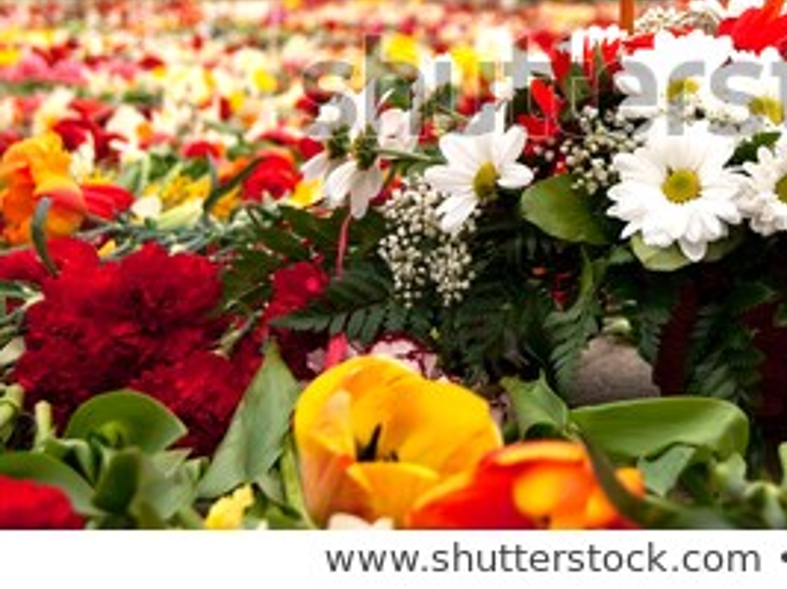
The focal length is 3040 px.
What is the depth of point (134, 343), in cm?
146.5
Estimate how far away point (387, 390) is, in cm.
125.8
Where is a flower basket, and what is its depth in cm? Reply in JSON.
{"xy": [747, 181], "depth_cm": 135.6}
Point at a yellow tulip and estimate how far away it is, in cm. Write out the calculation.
Position in the image: (384, 437)
Edges: (299, 452), (490, 419)
Size in pixels = sqrt((490 - 299)^2 + (452 - 419)^2) = 194 px
Actual size ≈ 8.0 cm
Depth = focal length * actual size / size in pixels = 3040 * 8.0 / 194 = 125.4 cm
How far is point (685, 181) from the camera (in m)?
1.369
